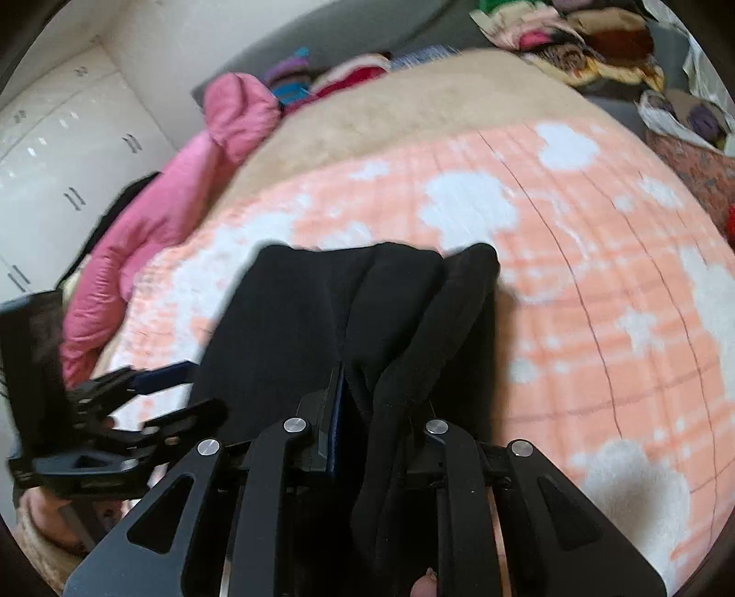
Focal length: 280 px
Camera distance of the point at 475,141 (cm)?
Somewhere near 33.8 cm.

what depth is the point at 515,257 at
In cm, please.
The camera is 19.3 cm from the point at 515,257.

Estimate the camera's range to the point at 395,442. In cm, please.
It's roughly 8.8 cm from the lens.

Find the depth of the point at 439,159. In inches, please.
Looks like 13.2 in.

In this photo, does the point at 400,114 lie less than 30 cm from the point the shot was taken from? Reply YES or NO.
NO

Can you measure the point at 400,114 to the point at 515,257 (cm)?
approx 51.6 cm

